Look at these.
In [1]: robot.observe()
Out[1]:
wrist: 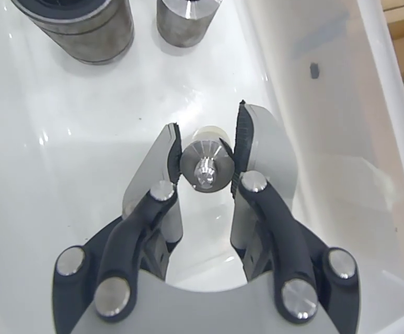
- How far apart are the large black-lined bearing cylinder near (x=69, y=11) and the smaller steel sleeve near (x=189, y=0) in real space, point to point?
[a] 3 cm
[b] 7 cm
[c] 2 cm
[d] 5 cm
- b
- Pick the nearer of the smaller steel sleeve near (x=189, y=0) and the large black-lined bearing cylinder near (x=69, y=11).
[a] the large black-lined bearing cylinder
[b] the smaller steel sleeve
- a
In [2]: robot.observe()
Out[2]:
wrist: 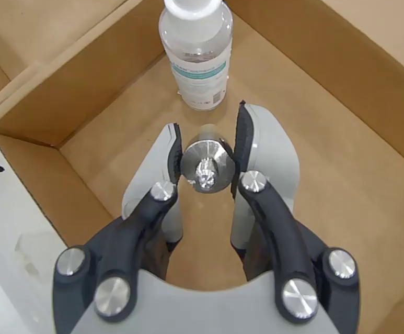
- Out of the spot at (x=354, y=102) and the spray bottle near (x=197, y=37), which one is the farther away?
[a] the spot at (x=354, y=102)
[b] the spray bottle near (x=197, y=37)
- a
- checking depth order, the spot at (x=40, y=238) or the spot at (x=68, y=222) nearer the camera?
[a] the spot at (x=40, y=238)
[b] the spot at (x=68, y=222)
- b
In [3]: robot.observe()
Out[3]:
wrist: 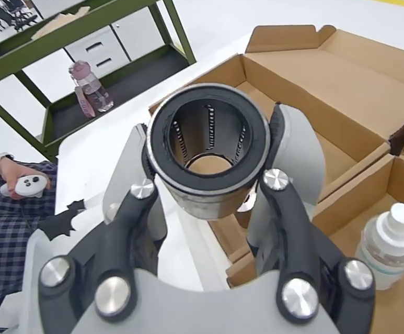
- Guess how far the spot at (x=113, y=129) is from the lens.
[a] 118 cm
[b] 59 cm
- b
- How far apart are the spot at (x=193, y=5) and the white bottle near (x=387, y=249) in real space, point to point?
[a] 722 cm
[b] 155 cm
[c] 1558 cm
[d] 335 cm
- d
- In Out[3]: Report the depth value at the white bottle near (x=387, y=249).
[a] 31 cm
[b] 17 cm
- b
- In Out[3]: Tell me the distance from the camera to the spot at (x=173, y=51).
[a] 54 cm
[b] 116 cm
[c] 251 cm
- b
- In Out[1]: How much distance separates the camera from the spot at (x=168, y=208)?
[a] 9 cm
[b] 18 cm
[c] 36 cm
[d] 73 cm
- a
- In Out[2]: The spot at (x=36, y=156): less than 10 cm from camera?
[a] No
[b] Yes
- a
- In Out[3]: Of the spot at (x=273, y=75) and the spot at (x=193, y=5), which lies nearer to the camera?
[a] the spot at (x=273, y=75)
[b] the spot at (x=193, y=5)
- a
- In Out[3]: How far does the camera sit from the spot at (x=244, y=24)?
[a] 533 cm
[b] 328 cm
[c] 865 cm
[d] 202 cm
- d
